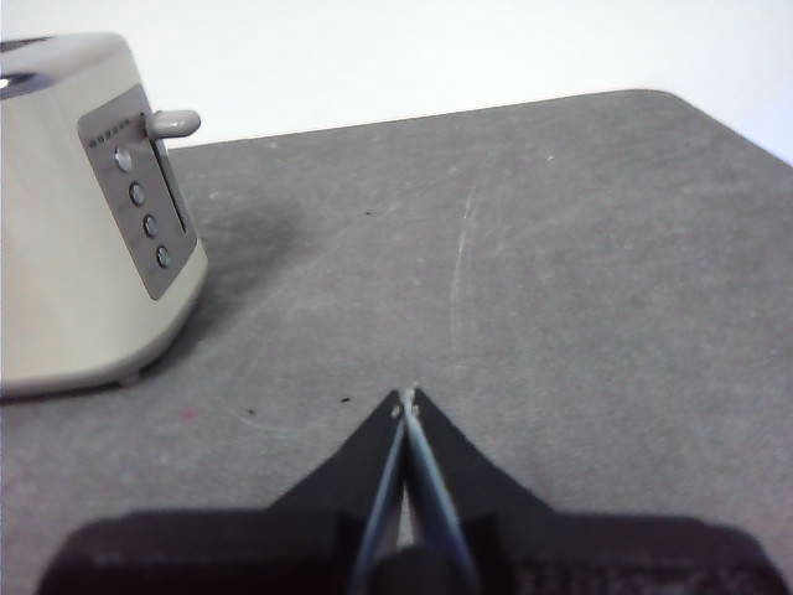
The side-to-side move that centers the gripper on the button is 6.3 in left.
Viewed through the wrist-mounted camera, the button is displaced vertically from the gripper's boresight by 1.1 in up.
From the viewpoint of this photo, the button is 12.4 in away.
